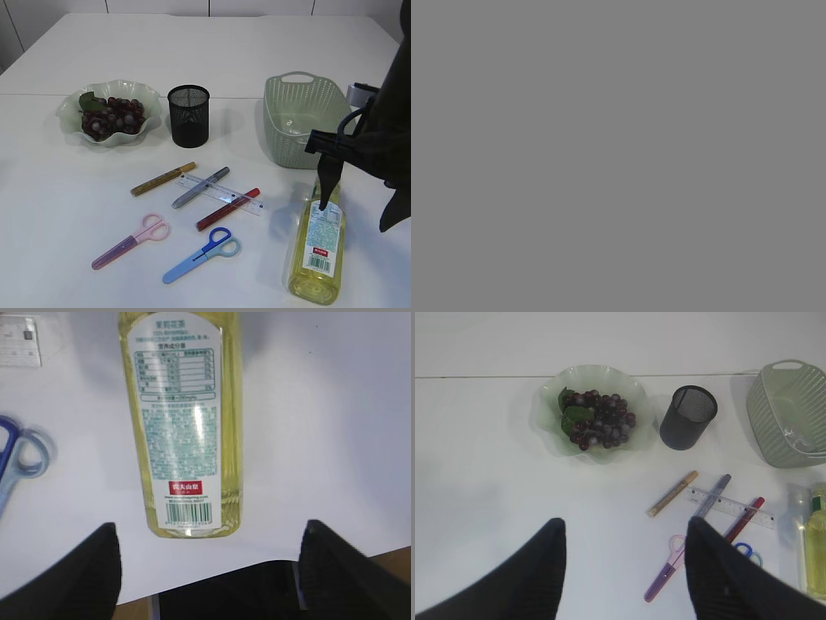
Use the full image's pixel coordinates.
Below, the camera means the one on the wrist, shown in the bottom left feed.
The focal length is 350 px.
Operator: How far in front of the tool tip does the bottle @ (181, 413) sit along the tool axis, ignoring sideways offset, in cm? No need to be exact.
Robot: around 7 cm
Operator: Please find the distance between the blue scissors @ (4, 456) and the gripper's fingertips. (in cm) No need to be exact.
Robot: around 20 cm
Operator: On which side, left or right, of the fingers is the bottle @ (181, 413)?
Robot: left
